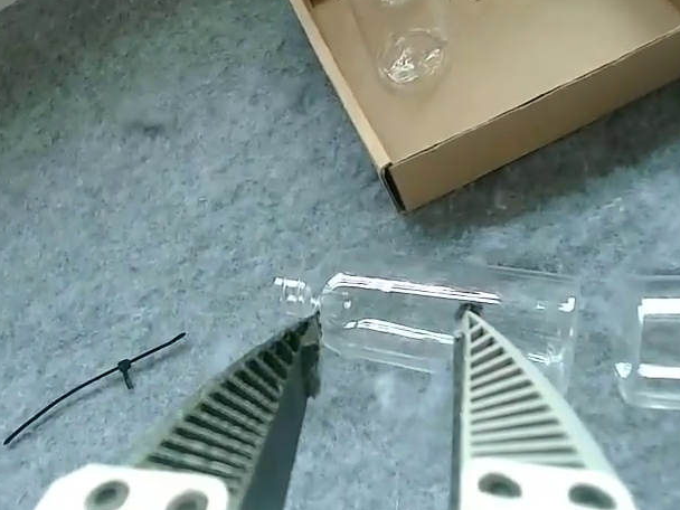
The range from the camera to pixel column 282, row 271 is 234 millimeters.
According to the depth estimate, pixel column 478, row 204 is 216 millimeters from the camera.
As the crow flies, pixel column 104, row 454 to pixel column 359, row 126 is 186 millimeters.
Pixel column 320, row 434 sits 205 millimeters from the camera.
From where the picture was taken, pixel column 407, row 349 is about 205 millimeters away.
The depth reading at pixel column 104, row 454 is 231 millimeters.
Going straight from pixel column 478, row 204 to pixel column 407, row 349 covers 69 millimeters.
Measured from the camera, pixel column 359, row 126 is 196 millimeters away.
